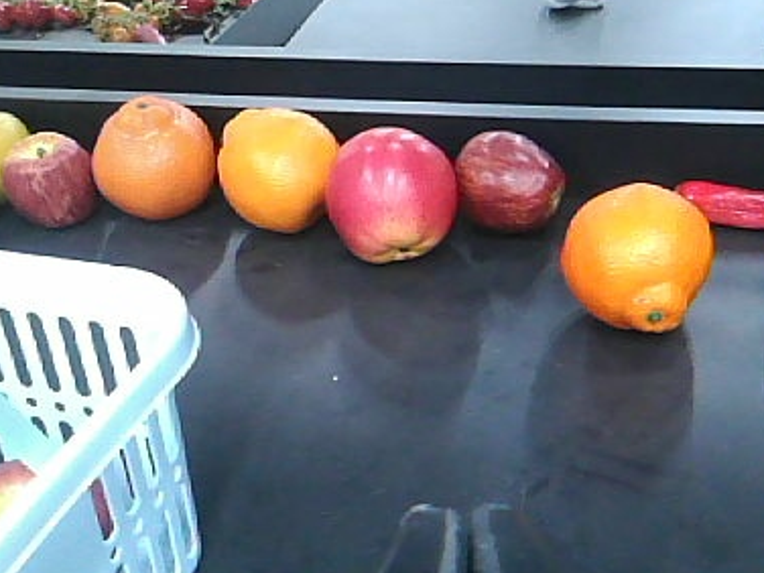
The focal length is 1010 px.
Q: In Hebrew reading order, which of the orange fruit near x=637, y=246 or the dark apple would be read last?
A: The dark apple.
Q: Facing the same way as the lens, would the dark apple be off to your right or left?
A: Right.
